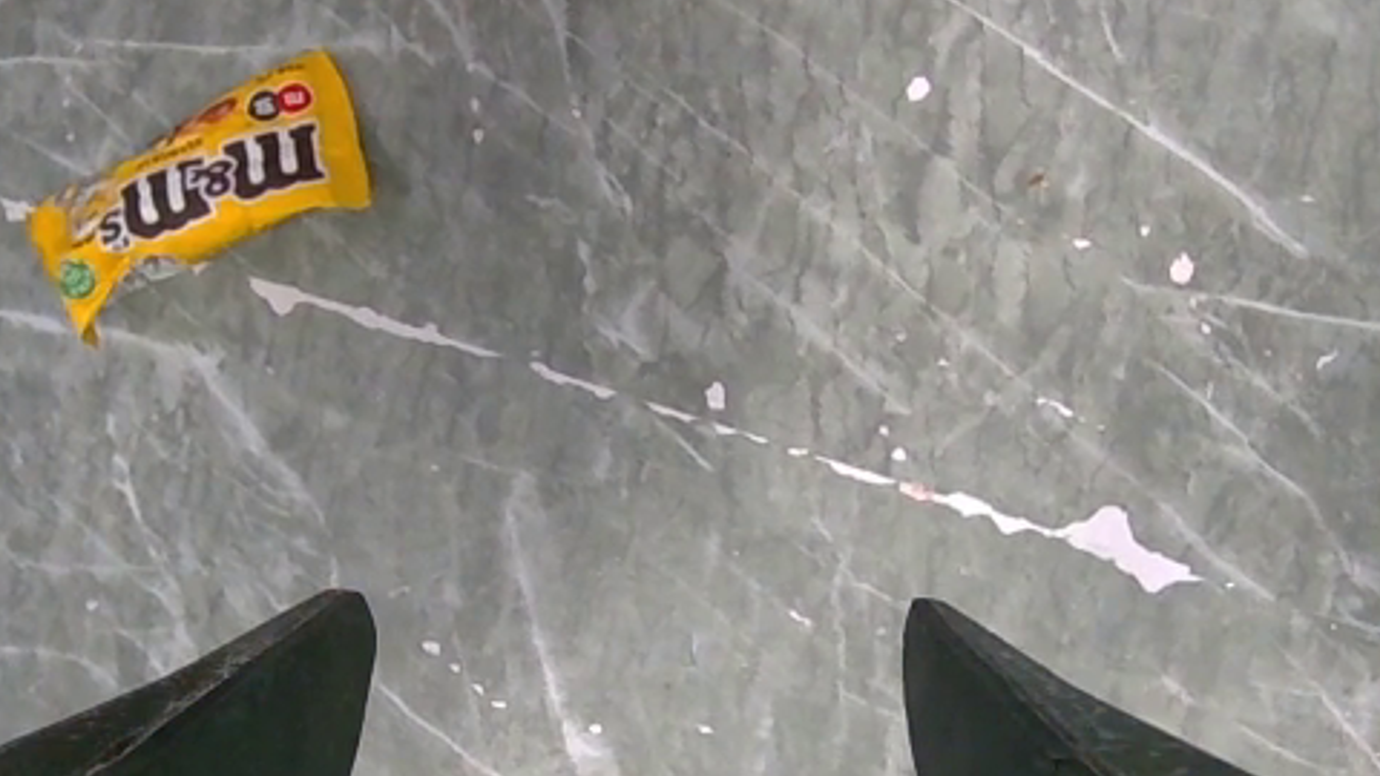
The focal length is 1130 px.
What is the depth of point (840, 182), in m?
0.35
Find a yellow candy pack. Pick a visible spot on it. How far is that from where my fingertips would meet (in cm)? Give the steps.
Where the fingertips would meet: pixel (688, 633), depth ≈ 14.9 cm
Yellow candy pack: pixel (268, 153), depth ≈ 37.4 cm
Forward = object depth − fingertip depth = 37.4 − 14.9 = 22.5 cm
Right of the fingertips ≈ -13.8 cm
Down from the fingertips ≈ -13.1 cm
Distance = √(forward² + right² + down²) = √(22.5² + (-13.8)² + (-13.1)²) = 29.5 cm
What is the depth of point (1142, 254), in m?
0.33
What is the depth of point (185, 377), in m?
0.41
